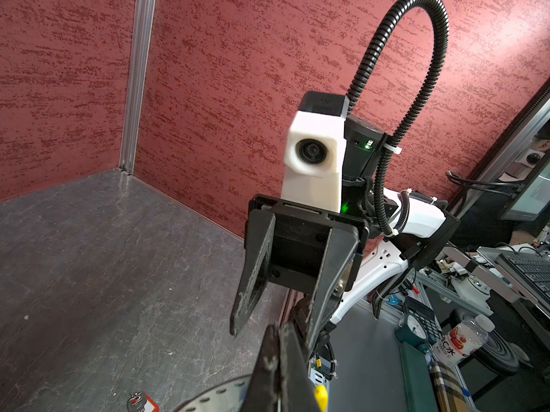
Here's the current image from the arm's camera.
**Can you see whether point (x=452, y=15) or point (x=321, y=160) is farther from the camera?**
Point (x=452, y=15).

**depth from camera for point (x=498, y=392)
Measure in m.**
1.865 m.

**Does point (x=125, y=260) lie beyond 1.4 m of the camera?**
No.

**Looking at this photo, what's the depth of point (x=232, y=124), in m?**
0.732 m.

